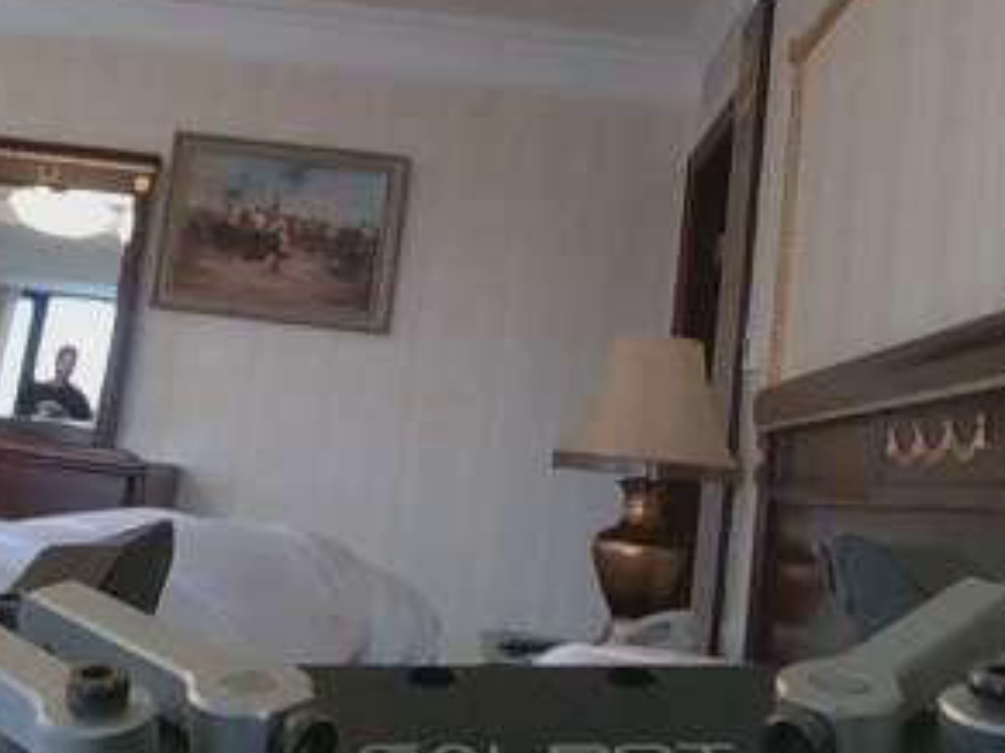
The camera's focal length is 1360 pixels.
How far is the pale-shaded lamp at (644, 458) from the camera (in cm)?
302.4
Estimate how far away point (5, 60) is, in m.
4.661
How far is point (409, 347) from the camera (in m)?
4.465
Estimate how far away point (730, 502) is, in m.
3.201
